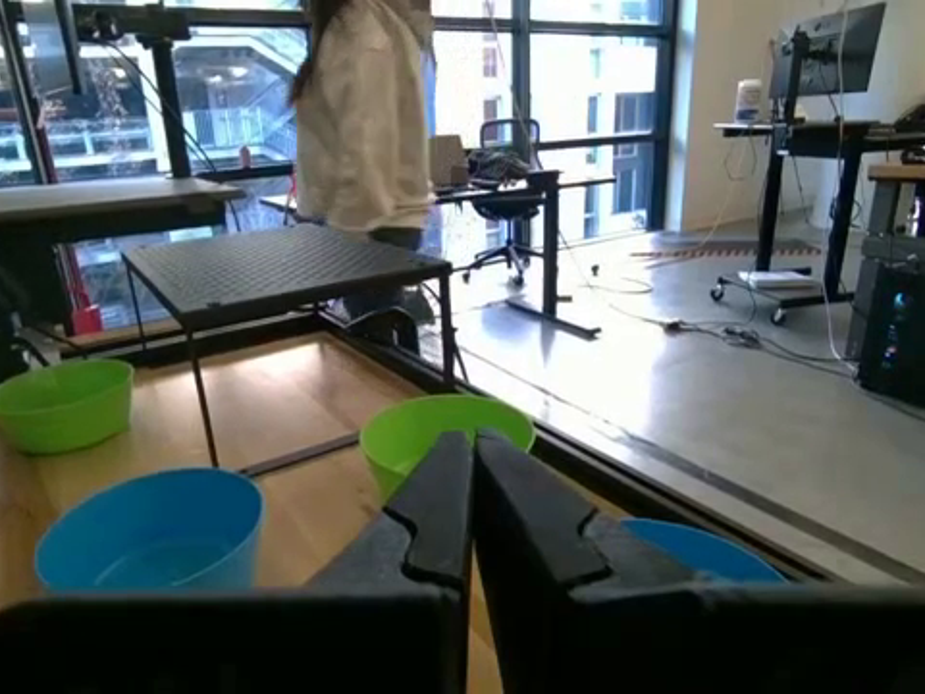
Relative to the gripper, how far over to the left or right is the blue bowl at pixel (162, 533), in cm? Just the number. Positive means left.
+17.2

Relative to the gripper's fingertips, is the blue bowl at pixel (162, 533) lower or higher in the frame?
lower

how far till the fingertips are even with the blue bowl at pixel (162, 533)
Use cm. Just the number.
23.3

